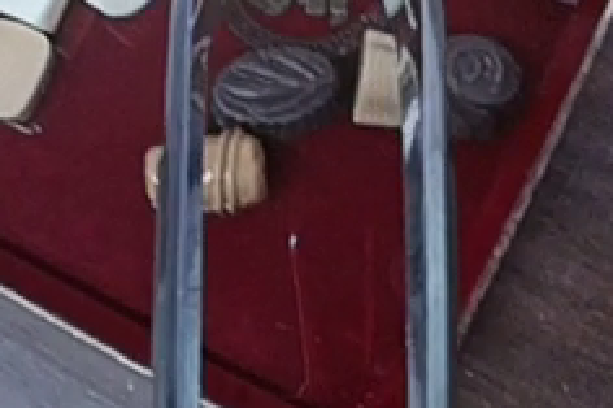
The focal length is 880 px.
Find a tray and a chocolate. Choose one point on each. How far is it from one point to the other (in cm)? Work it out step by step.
Tray: at (42, 211), depth: about 24.4 cm
Chocolate: at (279, 92), depth: about 22.6 cm
Offset across the image: about 7.3 cm
Depth offset = 24.4 - 22.6 = 1.8 cm
Distance = sqrt(offset across the image^2 + depth offset^2) = sqrt(7.3^2 + 1.8^2) = 7.5 cm
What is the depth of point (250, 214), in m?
0.240
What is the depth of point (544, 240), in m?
0.235
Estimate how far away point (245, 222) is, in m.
0.240
